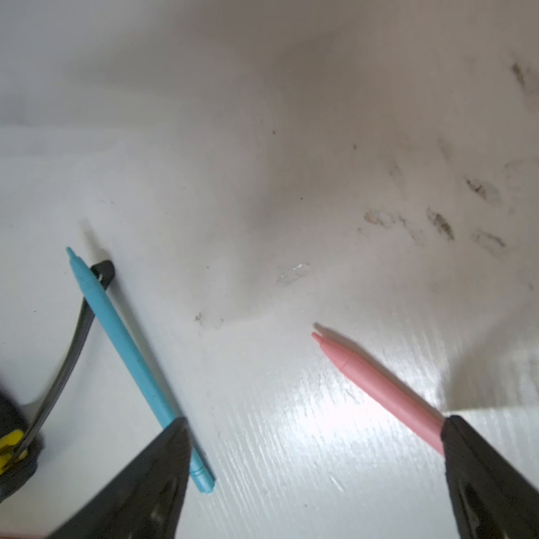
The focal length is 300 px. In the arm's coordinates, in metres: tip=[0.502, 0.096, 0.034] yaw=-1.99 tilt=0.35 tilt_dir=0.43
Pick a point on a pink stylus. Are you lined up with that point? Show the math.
Pink stylus: at (379, 383)
Going straight down, the gripper lands at: (325, 397)
Gap right in the image ≈ 0.019 m
Gap up in the image ≈ 0.011 m
Image right, in the arm's axes = (cos(yaw), sin(yaw)) = (cos(-1.99), sin(-1.99)) = (-0.407, -0.913)
Image up, in the arm's axes = (-sin(yaw), cos(yaw)) = (0.913, -0.407)
Move = gap right × image right + gap up × image up = 0.019 × (-0.407, -0.913) + 0.011 × (0.913, -0.407) = (0.002, -0.022) m
Goal = tip + move = (0.502, 0.096) + (0.002, -0.022) = (0.504, 0.074) m
Distance to move = √(0.002² + (-0.022)²) = 0.022 m
Lined up (within 0.02 m)? 0.022 ≥ 0.02, so no
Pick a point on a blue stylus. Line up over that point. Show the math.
Blue stylus: at (127, 345)
Going straight down, the gripper lands at: (325, 397)
Gap right in the image ≈ -0.084 m
Gap up in the image ≈ 0.011 m
Image right, in the arm's axes = (cos(yaw), sin(yaw)) = (cos(-1.99), sin(-1.99)) = (-0.407, -0.913)
Image up, in the arm's axes = (-sin(yaw), cos(yaw)) = (0.913, -0.407)
Move = gap right × image right + gap up × image up = -0.084 × (-0.407, -0.913) + 0.011 × (0.913, -0.407) = (0.044, 0.072) m
Goal = tip + move = (0.502, 0.096) + (0.044, 0.072) = (0.546, 0.168) m
Distance to move = √(0.044² + 0.072²) = 0.084 m
Lined up before moving (within 0.02 m)? 0.084 ≥ 0.02, so no
